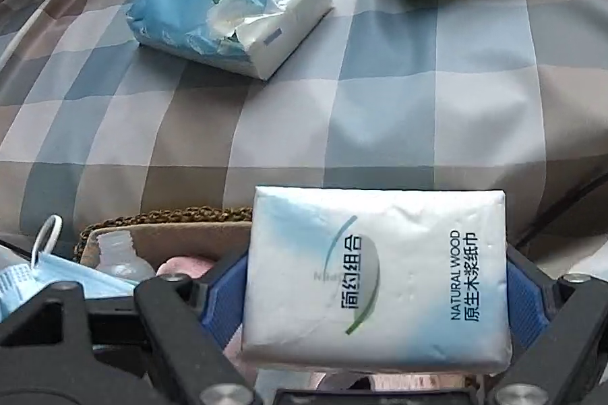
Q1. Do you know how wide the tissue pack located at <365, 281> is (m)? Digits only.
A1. 0.066

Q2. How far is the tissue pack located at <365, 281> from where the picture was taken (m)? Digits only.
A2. 0.122

